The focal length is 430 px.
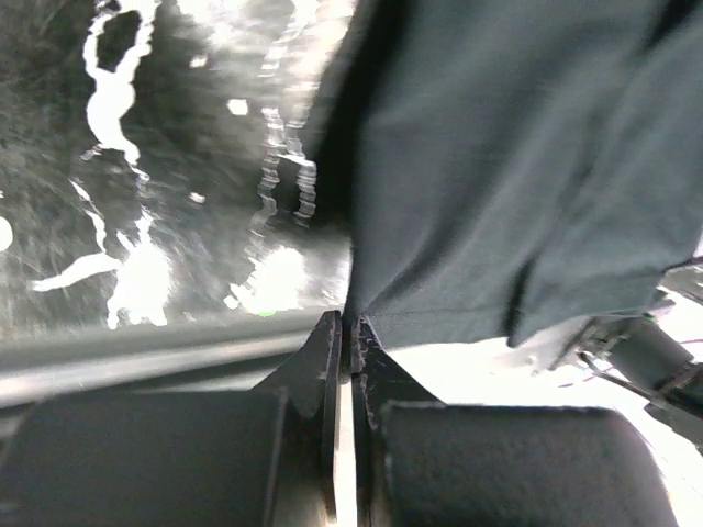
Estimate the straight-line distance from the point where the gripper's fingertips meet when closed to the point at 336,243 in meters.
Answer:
0.040

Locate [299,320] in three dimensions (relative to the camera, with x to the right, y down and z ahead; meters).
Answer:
(-0.025, 0.024, 0.200)

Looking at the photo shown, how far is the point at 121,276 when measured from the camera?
13.9 cm

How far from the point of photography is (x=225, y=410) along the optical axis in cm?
4.0

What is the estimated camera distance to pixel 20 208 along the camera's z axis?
0.366 feet

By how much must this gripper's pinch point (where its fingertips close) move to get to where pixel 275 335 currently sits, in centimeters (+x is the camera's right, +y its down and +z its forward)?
(-3.4, 1.2, 5.0)

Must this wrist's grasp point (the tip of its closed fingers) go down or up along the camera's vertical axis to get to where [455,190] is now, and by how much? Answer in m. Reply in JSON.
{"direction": "up", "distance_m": 0.049}

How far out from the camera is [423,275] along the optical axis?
0.178 meters

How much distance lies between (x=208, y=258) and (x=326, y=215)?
0.046 m

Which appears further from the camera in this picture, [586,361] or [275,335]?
[586,361]

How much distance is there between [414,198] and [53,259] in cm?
11.8

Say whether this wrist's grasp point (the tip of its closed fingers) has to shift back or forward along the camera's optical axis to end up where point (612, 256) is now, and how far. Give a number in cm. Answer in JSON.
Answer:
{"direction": "forward", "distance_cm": 10.0}

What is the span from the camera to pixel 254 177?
0.457 feet

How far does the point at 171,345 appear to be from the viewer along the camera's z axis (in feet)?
0.561

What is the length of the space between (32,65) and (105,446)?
0.101m

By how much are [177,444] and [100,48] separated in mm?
102

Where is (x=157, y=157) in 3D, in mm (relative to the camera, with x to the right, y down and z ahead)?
(-55, -31, 120)

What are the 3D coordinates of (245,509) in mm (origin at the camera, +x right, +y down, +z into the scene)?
(-10, 23, 41)

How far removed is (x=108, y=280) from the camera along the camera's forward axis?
0.138 metres

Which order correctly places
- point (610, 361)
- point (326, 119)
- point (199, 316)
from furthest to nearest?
point (610, 361), point (199, 316), point (326, 119)

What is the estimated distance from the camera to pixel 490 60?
0.452 feet

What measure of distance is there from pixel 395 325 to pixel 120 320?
118 millimetres

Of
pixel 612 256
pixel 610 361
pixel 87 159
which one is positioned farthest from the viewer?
pixel 610 361

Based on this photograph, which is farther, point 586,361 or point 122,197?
point 586,361

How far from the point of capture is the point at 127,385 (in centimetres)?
17.4

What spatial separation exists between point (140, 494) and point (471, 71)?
144 millimetres
